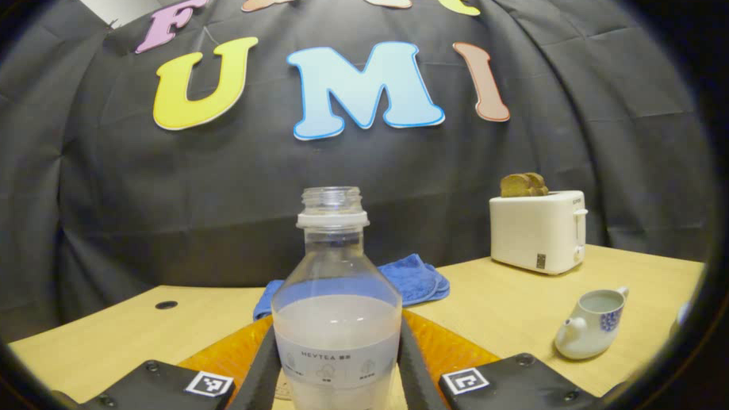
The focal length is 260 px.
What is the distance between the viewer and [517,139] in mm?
652

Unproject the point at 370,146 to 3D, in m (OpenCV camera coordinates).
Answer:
(0.015, -0.154, 0.572)

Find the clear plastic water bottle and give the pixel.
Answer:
(338, 381)

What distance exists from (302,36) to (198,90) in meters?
0.343

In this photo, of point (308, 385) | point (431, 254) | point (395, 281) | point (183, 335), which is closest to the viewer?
point (308, 385)

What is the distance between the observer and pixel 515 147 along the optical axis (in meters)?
0.649

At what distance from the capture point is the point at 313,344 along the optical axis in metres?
0.086

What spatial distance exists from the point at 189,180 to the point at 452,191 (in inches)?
25.89

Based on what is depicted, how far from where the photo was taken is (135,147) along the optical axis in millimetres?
480

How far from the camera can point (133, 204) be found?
1.582ft

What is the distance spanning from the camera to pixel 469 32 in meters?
0.643

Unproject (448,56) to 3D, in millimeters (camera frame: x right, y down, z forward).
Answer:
(274, -508, 620)

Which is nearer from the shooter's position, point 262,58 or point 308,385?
point 308,385

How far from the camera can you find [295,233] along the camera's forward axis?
55.4 centimetres

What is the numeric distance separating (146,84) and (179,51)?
0.166 metres

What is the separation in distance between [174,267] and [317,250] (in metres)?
0.652

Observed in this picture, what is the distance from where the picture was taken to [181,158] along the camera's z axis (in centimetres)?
51.0

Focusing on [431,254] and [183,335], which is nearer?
[183,335]
